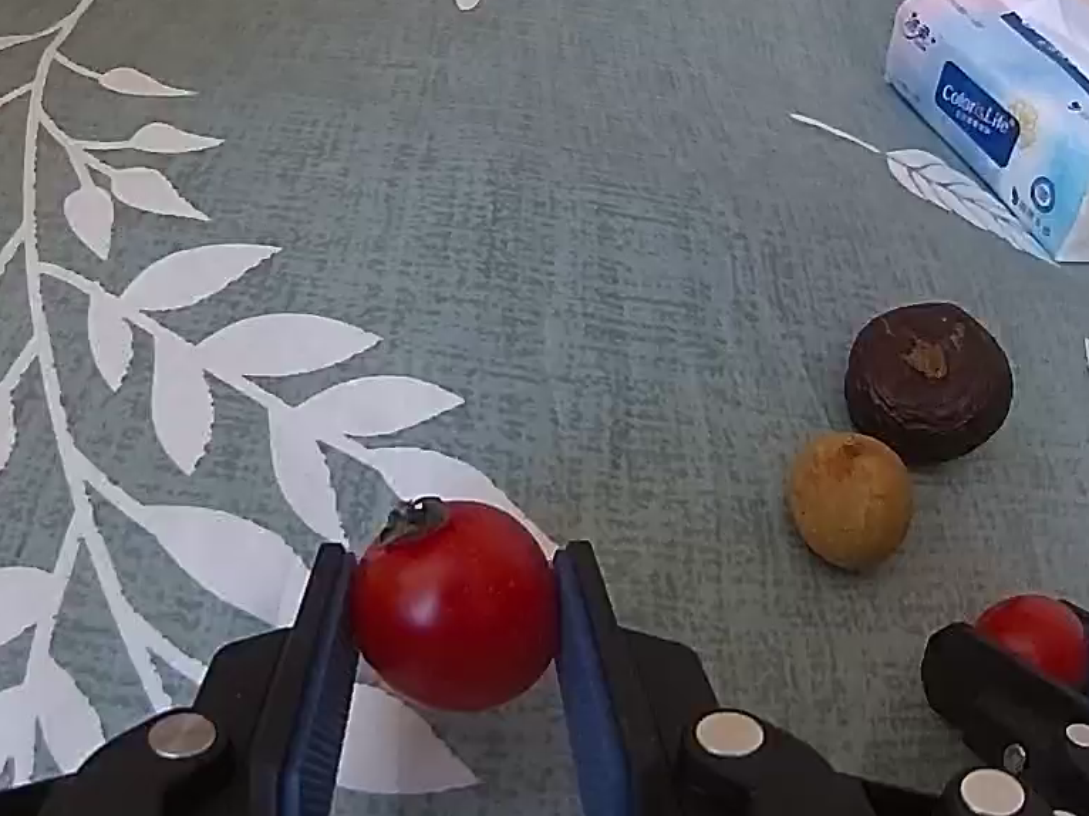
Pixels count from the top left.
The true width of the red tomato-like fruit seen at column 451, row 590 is 3 cm.
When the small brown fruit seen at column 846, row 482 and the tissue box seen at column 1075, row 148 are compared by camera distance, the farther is the tissue box.
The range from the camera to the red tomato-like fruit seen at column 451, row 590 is 11 cm.
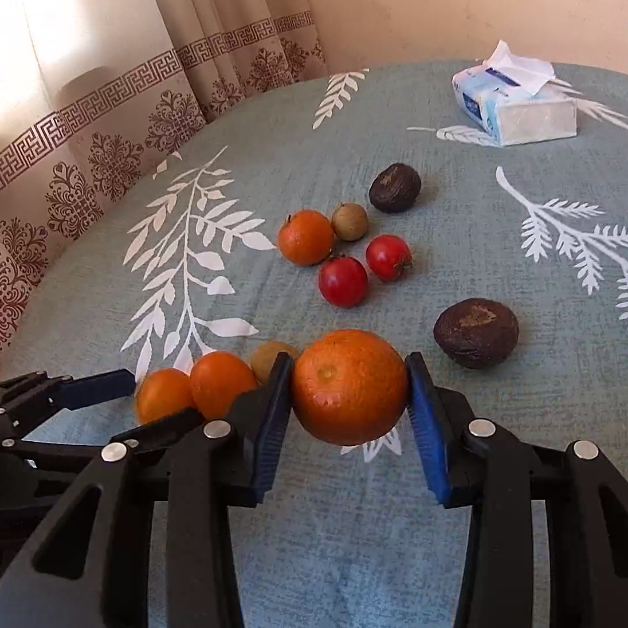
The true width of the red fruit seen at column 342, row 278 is 3 cm.
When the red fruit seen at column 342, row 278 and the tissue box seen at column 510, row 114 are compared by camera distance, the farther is the tissue box.
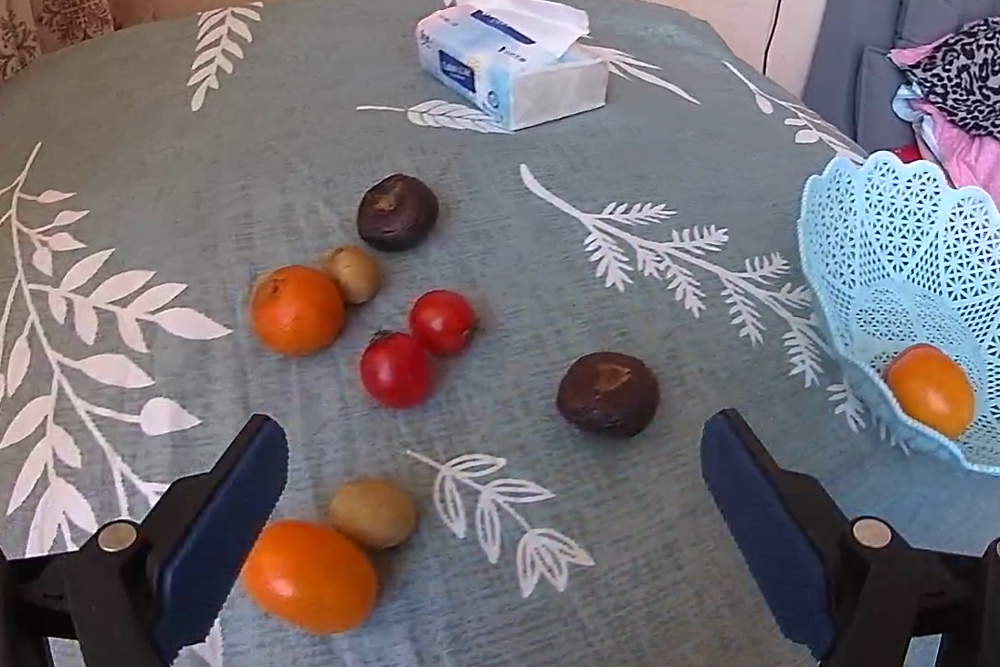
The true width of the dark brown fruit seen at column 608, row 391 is 4 cm.
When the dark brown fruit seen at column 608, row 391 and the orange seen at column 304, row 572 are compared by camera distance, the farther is the dark brown fruit.
